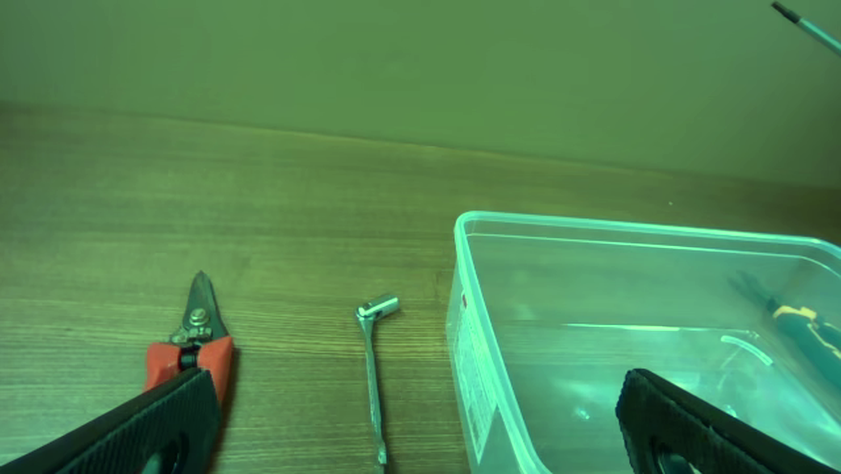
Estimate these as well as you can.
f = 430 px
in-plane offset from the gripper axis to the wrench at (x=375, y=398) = 2.9 centimeters to the left; 13.9 centimeters down
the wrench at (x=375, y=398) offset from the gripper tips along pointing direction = 12.9 centimeters
